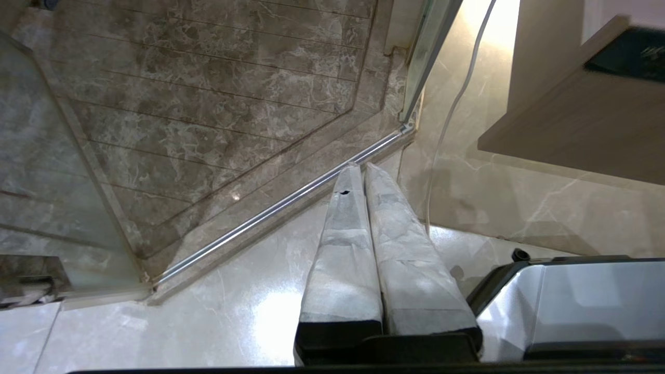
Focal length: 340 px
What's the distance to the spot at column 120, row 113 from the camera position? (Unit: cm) 64.2 centimeters.
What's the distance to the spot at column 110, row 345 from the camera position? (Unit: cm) 56.1 centimeters.
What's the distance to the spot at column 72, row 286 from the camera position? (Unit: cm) 38.7 centimeters.
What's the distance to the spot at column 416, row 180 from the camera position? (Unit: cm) 63.0 centimeters.
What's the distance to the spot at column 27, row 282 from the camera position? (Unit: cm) 34.0 centimeters.
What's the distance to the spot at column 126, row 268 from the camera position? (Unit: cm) 50.7 centimeters.
